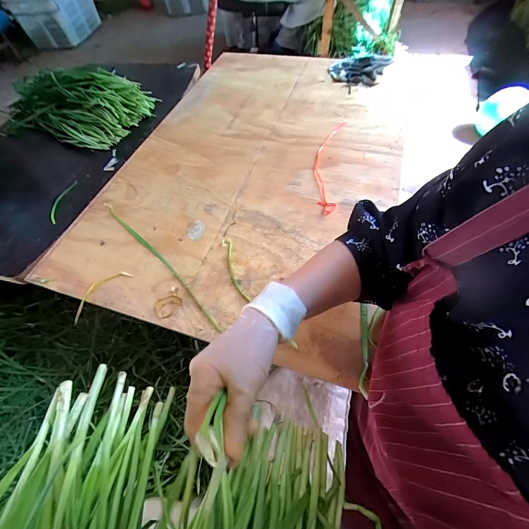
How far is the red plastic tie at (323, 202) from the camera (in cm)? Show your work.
Opposite edges: (336, 125), (325, 215)
Real size ~ 19.7 cm
Size in the image = sqrt((336 - 325)**2 + (215 - 125)**2) = 91 px
Focal length ~ 270 px
Depth = focal length * real size / size in the image = 270 * 19.7 / 91 = 58.5 cm
